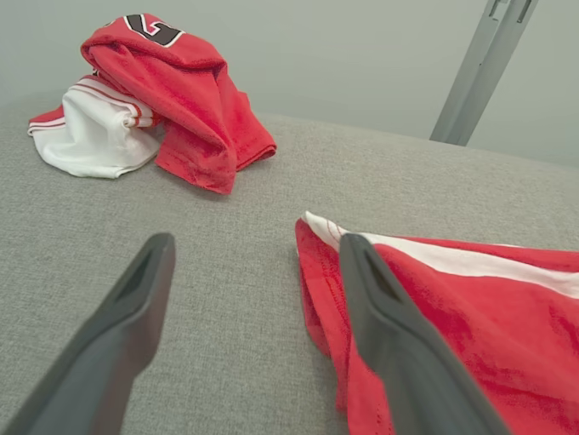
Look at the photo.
### The surface at column 146, row 50 and the jersey seen at column 172, row 93: distance? A rough figure will do.
In the real scene, the surface at column 146, row 50 and the jersey seen at column 172, row 93 are separated by 4 cm, point to point.

### In this picture, how far from the camera is the garment seen at column 544, row 356? A rough figure will do.
The z-distance from the camera to the garment seen at column 544, row 356 is 23 cm.

### I need to know which is nearer the camera, the surface at column 231, row 378 or the surface at column 146, row 50.
Of the surface at column 231, row 378 and the surface at column 146, row 50, the camera is closer to the surface at column 231, row 378.

### nearer the camera? the surface at column 407, row 328 or the surface at column 506, row 255
In the comparison between the surface at column 407, row 328 and the surface at column 506, row 255, the closer to the camera is the surface at column 407, row 328.

### Straight-line distance, the surface at column 526, row 243 to the garment seen at column 544, row 356? A rough figure will do.
In the real scene, the surface at column 526, row 243 and the garment seen at column 544, row 356 are separated by 12 cm, point to point.

### Of the surface at column 566, row 406 and the jersey seen at column 172, row 93, which is a longer way from the camera?
Comparing the jersey seen at column 172, row 93 and the surface at column 566, row 406, the more distant object is the jersey seen at column 172, row 93.

### So is the surface at column 471, row 203 further from the camera than 29 cm, would you say? Return a boolean.
true

### the depth at the surface at column 526, row 243? A rough figure will do.
In this image, the depth of the surface at column 526, row 243 is roughly 33 cm.

